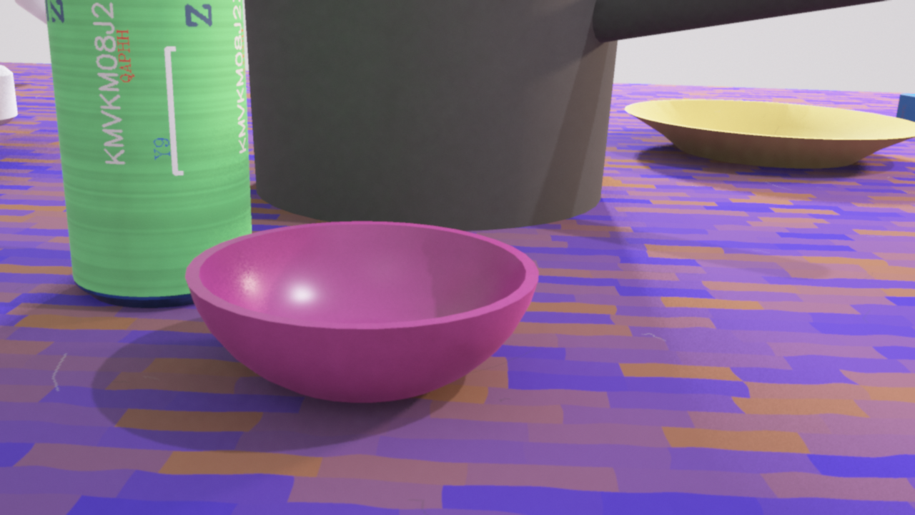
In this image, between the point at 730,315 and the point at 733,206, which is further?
the point at 733,206

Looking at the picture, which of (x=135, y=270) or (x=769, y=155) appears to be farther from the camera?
(x=769, y=155)

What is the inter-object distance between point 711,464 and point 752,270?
0.476 ft

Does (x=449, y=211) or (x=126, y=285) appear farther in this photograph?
(x=449, y=211)

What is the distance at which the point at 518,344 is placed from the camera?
233mm

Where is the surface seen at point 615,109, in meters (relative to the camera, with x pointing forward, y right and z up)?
(0.745, 0.137, 0.128)

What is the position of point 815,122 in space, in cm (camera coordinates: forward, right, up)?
(59.4, 24.6, 9.3)

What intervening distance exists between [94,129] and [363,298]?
0.09 m

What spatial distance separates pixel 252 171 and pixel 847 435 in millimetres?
327

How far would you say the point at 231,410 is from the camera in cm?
19.1

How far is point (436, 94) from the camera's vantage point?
325 millimetres

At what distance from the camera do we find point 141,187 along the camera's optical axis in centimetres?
23.6

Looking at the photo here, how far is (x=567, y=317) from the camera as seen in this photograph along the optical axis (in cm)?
25.4

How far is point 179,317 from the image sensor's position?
0.24m

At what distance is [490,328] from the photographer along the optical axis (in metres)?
0.18

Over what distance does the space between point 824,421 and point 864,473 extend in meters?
0.02

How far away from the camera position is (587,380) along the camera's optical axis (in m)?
0.21

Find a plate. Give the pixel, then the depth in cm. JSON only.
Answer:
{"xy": [775, 125], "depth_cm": 60.3}
